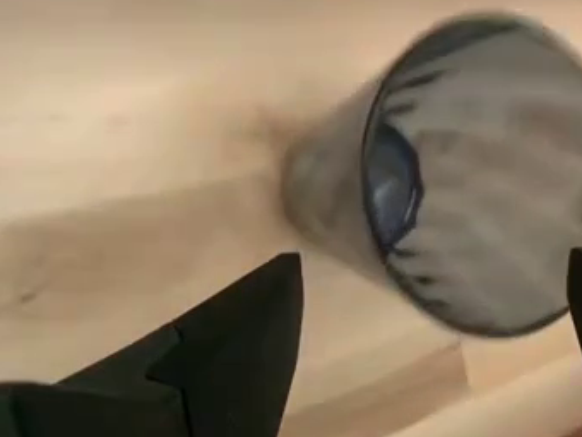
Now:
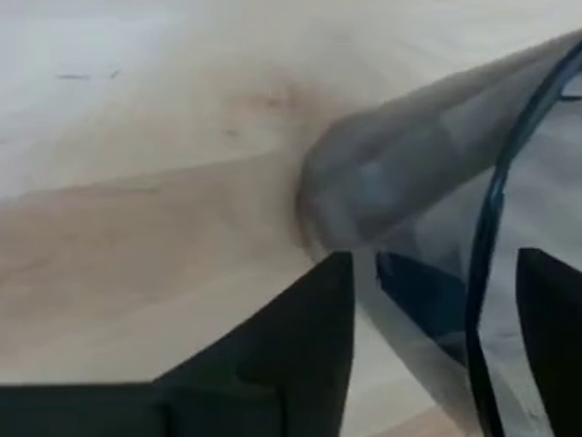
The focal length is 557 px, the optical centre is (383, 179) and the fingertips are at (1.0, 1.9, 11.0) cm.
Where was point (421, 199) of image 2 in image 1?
[343, 196]
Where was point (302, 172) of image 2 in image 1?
[284, 182]
